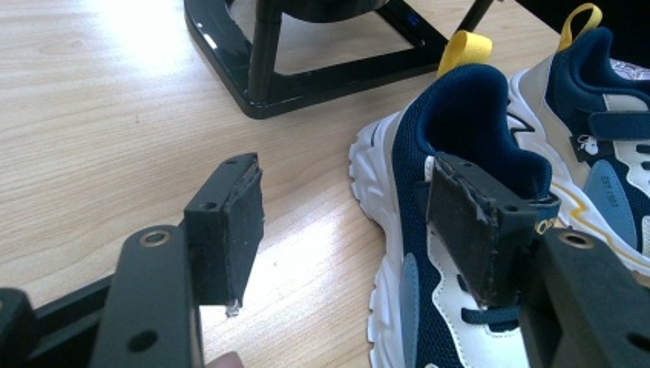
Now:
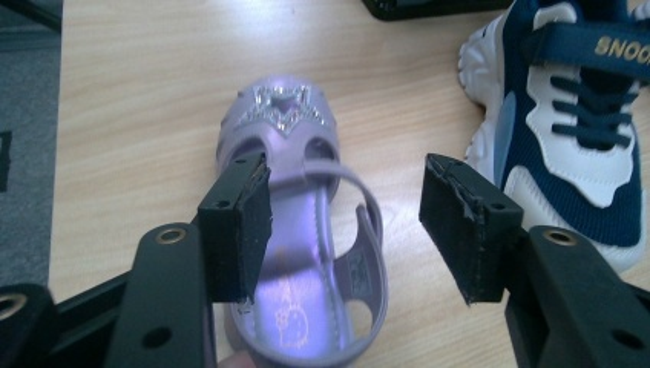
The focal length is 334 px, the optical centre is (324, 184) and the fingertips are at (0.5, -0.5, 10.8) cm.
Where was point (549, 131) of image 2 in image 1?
[459, 317]
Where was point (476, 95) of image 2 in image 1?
[372, 216]
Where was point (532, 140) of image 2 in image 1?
[442, 326]
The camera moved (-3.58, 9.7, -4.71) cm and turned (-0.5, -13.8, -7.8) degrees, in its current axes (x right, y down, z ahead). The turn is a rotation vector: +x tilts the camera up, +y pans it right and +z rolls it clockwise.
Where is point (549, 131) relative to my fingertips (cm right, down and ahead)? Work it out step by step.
Match in image 1: (459, 317)
Lens distortion: small
Corrected for the turn = (459, 317) rotated by (0.5, 13.8, 7.8) degrees = (541, 356)
Parallax in y = 356 - 131 = 225 px
Pixels from centre = 356 - 184 = 172 px
Depth = (focal length × move down - pixels from centre × move ahead) / parallax = (334 × 9.7 - 172 × (-4.71)) / 225 = (3239.8 - (-810.12)) / 225 = 4049.92 / 225 = 18.0 cm
Right of the camera = (x - centre x) × depth / focal length = (549 - 324) × 18.0 / 334 = 12.1 cm
Down from the camera = (y - centre y) × depth / focal length = (131 - 184) × 18.0 / 334 = -2.9 cm
Offset = (right, down, depth) - fingertips = (12.1, -2.9, 18.0) - (0.5, -0.5, 10.8) = (11.6, -2.4, 7.2) cm
Between the fingers? no
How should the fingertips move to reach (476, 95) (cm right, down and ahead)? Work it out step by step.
Match in image 1: (372, 216)
Lens distortion: small
Corrected for the turn = (372, 216) rotated by (0.5, 13.8, 7.8) degrees = (453, 227)
Parallax in y = 227 - 95 = 132 px
Pixels from centre = 227 - 184 = 43 px
Depth = (focal length × move down - pixels from centre × move ahead) / parallax = (334 × 9.7 - 43 × (-4.71)) / 132 = (3239.8 - (-202.53)) / 132 = 3442.33 / 132 = 26.1 cm
Right of the camera = (x - centre x) × depth / focal length = (476 - 324) × 26.1 / 334 = 11.9 cm
Down from the camera = (y - centre y) × depth / focal length = (95 - 184) × 26.1 / 334 = -7.0 cm
Offset = (right, down, depth) - fingertips = (11.9, -7.0, 26.1) - (0.5, -0.5, 10.8) = (11.4, -6.5, 15.3) cm
Between the fingers? no
